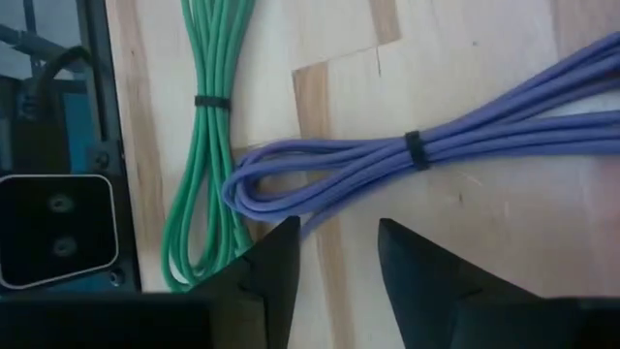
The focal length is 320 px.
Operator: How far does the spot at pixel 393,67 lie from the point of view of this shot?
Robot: Approximately 11.3 centimeters.
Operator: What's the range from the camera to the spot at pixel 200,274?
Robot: The spot at pixel 200,274 sits about 14.4 centimeters away.
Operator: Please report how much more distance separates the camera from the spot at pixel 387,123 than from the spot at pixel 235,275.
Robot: About 4.9 centimeters.
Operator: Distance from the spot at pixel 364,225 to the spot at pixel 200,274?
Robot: I get 8.0 centimeters.
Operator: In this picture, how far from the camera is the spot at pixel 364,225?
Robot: Looks like 12.1 centimeters.
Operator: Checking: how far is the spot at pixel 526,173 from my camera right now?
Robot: 9.8 centimeters from the camera.
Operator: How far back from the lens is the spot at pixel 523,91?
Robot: 9.4 centimeters.
